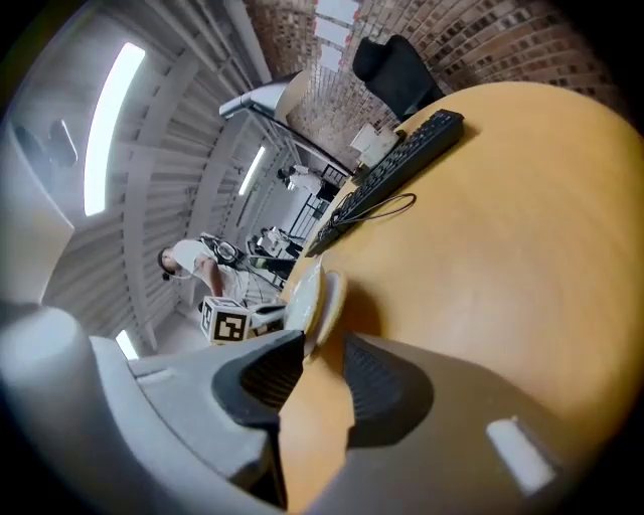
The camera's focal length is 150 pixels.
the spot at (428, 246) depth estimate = 0.11 meters
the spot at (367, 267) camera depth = 0.18 meters
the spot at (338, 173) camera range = 4.18 meters
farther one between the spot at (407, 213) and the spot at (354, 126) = The spot at (354, 126)
